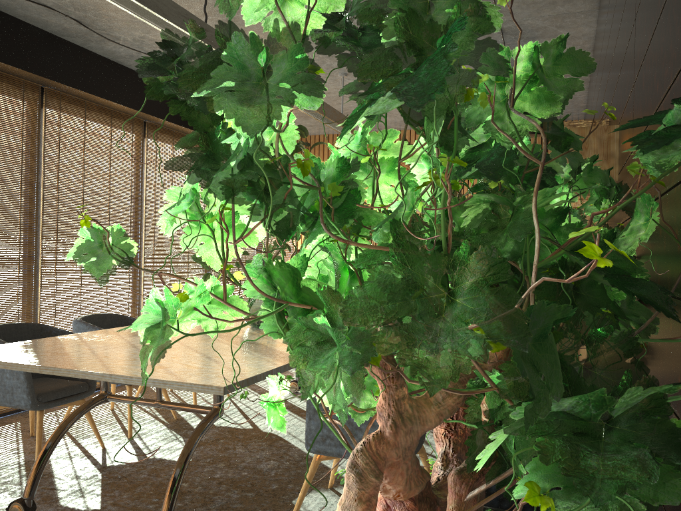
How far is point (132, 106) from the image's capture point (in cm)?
642

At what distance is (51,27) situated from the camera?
207 inches

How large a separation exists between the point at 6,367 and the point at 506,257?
3261 mm

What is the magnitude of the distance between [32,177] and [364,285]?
234 inches

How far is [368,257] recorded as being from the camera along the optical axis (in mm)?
644

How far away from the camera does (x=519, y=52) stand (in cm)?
61

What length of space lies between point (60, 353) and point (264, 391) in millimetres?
3445

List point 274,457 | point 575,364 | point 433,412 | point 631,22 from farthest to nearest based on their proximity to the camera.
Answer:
point 274,457 → point 631,22 → point 433,412 → point 575,364

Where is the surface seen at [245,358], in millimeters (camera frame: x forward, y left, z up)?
(3282, 527, -572)

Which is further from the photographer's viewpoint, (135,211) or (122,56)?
(135,211)

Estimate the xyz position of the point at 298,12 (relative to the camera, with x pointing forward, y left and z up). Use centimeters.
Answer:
(69, 5, 28)

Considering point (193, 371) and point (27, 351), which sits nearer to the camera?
point (193, 371)

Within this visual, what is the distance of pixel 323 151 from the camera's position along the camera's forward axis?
31.5 ft

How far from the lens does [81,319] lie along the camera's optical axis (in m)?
5.08

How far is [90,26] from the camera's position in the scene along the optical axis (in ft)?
17.1

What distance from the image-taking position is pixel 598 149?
2.54 meters

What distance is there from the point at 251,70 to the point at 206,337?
12.3 feet

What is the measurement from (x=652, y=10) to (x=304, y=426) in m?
4.40

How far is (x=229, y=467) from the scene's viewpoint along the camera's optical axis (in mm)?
4170

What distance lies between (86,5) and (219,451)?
371 centimetres

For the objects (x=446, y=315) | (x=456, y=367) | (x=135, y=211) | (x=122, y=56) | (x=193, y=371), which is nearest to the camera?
(x=456, y=367)

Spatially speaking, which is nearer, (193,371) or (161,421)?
(193,371)

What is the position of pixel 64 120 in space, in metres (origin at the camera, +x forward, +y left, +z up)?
(5.87, 2.74, 1.35)
